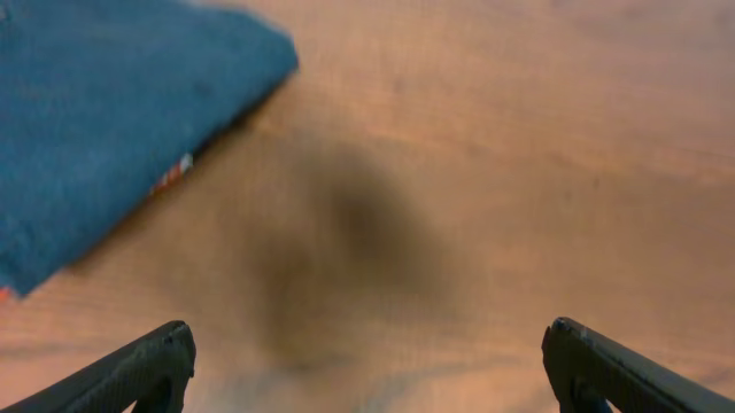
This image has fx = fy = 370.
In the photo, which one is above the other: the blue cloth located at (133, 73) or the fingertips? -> The blue cloth located at (133, 73).
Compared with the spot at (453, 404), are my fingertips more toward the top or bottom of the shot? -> Top.
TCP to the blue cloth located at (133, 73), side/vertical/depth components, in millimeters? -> 160 millimeters left / 43 millimeters up / 193 millimeters forward.
